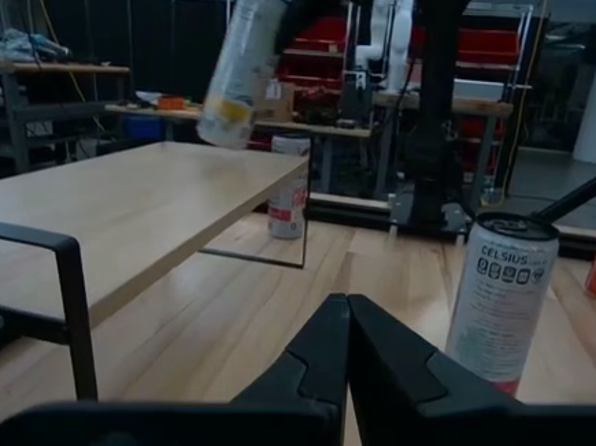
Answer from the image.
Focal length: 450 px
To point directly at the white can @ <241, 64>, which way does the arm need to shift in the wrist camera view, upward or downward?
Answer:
Up
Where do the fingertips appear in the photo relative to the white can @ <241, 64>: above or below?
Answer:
Below
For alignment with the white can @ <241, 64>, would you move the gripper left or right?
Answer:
Left
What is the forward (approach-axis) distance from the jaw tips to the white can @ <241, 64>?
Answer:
0.371 m
